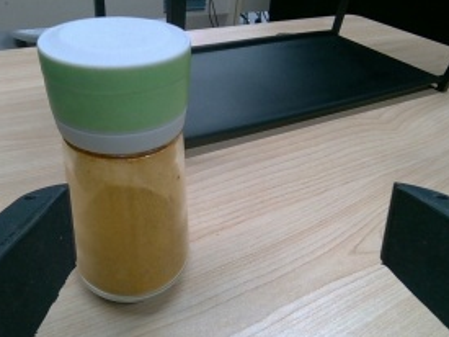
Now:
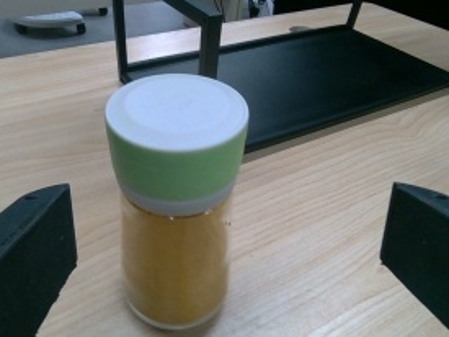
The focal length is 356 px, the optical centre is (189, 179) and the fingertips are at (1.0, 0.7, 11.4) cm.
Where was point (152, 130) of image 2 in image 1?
[84, 50]
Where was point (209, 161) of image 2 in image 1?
[143, 83]
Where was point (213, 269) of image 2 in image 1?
[164, 228]
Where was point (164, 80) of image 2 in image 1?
[106, 19]
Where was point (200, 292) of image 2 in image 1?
[150, 254]
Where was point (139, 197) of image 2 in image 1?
[73, 131]
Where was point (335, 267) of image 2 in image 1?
[305, 248]
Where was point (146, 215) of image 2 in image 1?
[84, 156]
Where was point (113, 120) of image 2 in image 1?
[44, 45]
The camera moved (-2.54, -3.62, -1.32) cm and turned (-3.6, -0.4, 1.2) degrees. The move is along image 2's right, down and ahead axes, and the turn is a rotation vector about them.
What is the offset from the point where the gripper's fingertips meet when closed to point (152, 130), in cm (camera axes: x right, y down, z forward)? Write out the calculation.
Same point in image 1: (84, 50)
Lens distortion: small
Corrected for the turn = (84, 50) rotated by (3.6, 0.4, -1.2) degrees = (81, 27)
Disparity in y = 27 - 130 = -103 px
Pixels from centre = 27 - 179 = -152 px
Depth = (focal length · move down - pixels from centre · move ahead) / disparity = (356 · (-3.62) - (-152) · (-1.32)) / (-103) = (-1288.72 - 200.64) / (-103) = -1489.36 / (-103) = 14.5 cm
Right of the camera = (x - centre x) · depth / focal length = (152 - 189) · 14.5 / 356 = -1.5 cm
Down from the camera = (y - centre y) · depth / focal length = (130 - 179) · 14.5 / 356 = -2.0 cm
Offset = (right, down, depth) - fingertips = (-1.5, -2.0, 14.5) - (1.0, 0.7, 11.4) = (-2.5, -2.7, 3.1) cm
Would closing now pinch that exact spot? no
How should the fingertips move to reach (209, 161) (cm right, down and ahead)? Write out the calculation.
Same point in image 1: (143, 83)
Lens distortion: small
Corrected for the turn = (143, 83) rotated by (3.6, 0.4, -1.2) degrees = (142, 60)
Disparity in y = 60 - 161 = -101 px
Pixels from centre = 60 - 179 = -119 px
Depth = (focal length · move down - pixels from centre · move ahead) / disparity = (356 · (-3.62) - (-119) · (-1.32)) / (-101) = (-1288.72 - 157.08) / (-101) = -1445.8 / (-101) = 14.3 cm
Right of the camera = (x - centre x) · depth / focal length = (209 - 189) · 14.3 / 356 = 0.8 cm
Down from the camera = (y - centre y) · depth / focal length = (161 - 179) · 14.3 / 356 = -0.7 cm
Offset = (right, down, depth) - fingertips = (0.8, -0.7, 14.3) - (1.0, 0.7, 11.4) = (-0.2, -1.4, 2.9) cm
Would closing now pinch that exact spot? no
